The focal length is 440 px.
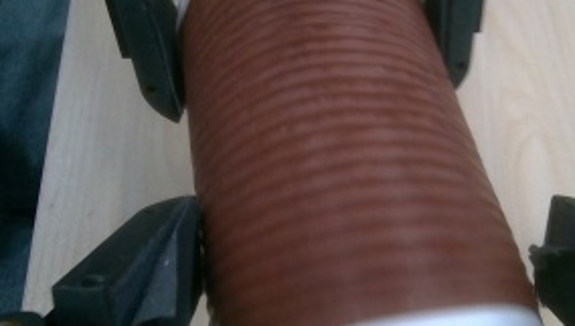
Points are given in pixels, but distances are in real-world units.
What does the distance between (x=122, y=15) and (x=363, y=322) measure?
9.6 cm

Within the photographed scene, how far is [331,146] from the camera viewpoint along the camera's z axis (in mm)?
80

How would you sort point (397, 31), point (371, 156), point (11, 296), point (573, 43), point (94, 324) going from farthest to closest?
point (573, 43)
point (11, 296)
point (397, 31)
point (371, 156)
point (94, 324)

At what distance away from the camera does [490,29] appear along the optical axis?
262 millimetres

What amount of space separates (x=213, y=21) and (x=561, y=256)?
0.085 m

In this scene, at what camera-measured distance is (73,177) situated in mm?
202

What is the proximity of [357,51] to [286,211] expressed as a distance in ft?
0.154

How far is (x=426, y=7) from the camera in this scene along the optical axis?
0.439ft

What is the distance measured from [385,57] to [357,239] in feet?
0.171

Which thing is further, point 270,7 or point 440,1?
point 440,1

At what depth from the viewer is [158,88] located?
128 mm

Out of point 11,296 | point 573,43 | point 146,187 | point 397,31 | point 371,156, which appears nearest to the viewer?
point 371,156

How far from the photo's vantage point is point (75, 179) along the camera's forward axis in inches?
7.94

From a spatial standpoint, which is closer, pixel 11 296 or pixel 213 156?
pixel 213 156

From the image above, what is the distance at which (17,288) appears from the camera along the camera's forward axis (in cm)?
24.3

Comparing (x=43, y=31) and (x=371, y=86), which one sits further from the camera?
(x=43, y=31)

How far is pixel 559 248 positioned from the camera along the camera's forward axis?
80 millimetres

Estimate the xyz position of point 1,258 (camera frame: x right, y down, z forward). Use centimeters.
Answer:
(-15.3, 5.2, 25.0)

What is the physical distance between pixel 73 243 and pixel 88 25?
0.108 m

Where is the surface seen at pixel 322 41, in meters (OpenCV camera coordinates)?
(0.008, -0.027, 0.100)

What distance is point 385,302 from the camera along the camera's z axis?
0.227ft

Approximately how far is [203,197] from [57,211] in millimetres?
139

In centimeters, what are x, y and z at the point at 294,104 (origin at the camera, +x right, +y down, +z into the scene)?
(0.2, -1.2, 9.2)
